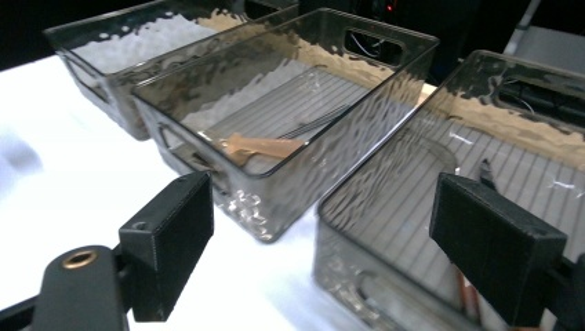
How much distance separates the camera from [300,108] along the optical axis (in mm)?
349

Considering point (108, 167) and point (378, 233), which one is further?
point (108, 167)

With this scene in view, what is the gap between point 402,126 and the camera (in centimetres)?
20.5

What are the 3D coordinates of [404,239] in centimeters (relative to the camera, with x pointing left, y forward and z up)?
(-8.6, 22.7, -5.6)

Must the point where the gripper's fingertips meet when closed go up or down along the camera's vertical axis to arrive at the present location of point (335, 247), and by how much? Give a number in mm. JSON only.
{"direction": "down", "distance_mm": 36}

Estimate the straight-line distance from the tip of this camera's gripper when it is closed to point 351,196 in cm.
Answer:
8.1

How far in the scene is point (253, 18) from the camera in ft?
1.574

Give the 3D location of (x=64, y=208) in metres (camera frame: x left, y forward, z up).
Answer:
(0.194, 0.254, -0.037)

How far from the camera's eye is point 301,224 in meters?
0.239

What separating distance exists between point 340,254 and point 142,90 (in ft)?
0.680

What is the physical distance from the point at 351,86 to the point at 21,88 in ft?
1.416

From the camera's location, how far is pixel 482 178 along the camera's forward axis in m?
0.264

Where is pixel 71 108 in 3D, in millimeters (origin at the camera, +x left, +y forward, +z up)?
(268, 360, 69)

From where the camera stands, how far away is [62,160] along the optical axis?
295 mm

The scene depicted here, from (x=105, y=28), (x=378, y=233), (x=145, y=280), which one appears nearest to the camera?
(x=145, y=280)

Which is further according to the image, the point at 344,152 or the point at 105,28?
the point at 105,28

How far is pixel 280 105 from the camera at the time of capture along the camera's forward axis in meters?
0.354

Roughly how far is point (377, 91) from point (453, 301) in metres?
0.158

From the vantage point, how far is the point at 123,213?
0.249 m

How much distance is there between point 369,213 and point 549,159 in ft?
0.641

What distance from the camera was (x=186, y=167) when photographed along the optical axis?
246 mm

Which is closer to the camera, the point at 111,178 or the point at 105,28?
the point at 111,178

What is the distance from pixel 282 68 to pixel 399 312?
0.304m

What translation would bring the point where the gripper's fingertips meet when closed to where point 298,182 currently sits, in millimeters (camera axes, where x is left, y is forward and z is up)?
(4, 96, -5)

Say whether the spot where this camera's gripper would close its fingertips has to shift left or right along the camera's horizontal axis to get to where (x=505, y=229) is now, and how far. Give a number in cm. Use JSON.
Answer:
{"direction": "right", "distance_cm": 4.1}

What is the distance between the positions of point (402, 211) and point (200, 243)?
198 mm

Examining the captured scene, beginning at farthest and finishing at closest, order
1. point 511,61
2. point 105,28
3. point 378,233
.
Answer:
1. point 105,28
2. point 511,61
3. point 378,233
